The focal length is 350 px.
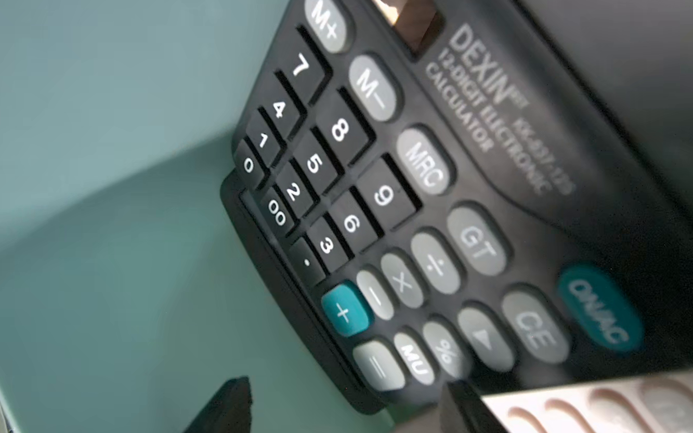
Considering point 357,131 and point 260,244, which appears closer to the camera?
point 357,131

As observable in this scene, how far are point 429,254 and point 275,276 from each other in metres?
0.086

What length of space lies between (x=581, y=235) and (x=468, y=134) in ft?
0.090

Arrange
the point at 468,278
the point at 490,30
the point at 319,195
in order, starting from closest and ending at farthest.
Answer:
the point at 490,30, the point at 468,278, the point at 319,195

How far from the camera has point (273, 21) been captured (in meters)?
0.106

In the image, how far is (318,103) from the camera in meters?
0.095

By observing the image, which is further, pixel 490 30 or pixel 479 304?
pixel 479 304

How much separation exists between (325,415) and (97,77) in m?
0.143

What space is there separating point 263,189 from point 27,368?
0.088 m

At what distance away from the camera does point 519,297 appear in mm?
77

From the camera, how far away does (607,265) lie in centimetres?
6.4

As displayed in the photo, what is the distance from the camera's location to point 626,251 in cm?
6.1

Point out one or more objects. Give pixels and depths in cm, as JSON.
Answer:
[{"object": "black calculator", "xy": [404, 151], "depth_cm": 8.2}]

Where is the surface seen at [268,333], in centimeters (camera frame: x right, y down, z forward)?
(-3.5, 4.8, 15.8)

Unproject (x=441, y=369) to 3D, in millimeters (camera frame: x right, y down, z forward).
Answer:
(27, 41, 103)

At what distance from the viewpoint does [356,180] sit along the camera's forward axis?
96 millimetres

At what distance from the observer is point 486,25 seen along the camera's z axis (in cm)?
6.2

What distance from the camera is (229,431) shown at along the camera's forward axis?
0.271ft
